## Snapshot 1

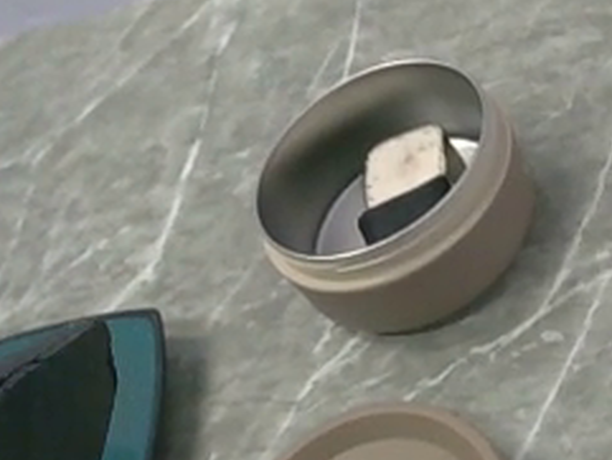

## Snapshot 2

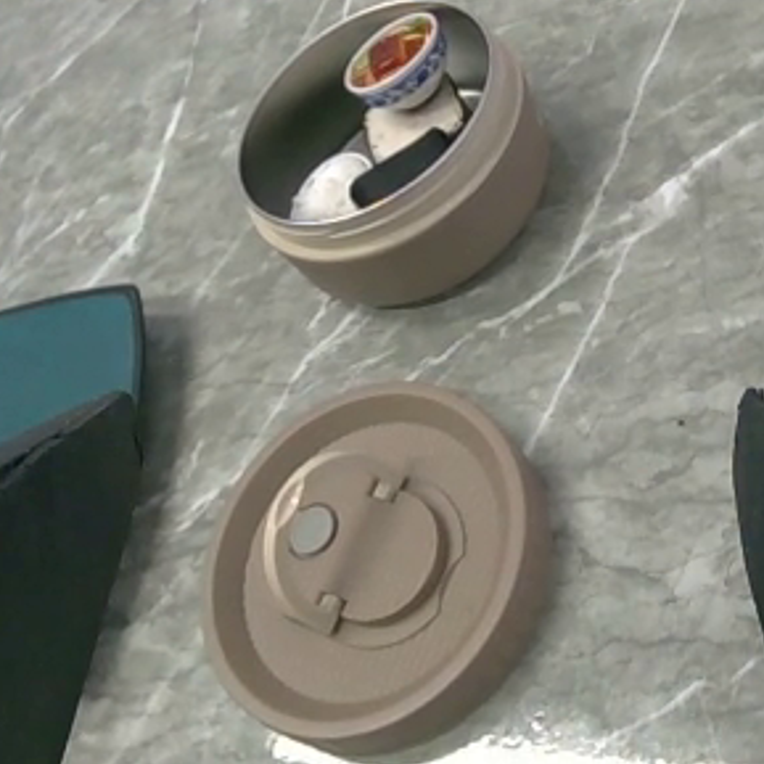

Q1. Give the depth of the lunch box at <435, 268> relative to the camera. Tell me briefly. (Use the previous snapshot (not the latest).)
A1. I'd say 384 mm.

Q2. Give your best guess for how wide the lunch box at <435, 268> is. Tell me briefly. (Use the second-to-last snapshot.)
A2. Looks like 109 mm.

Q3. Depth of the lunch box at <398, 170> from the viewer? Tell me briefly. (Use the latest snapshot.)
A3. The lunch box at <398, 170> sits about 361 mm away.

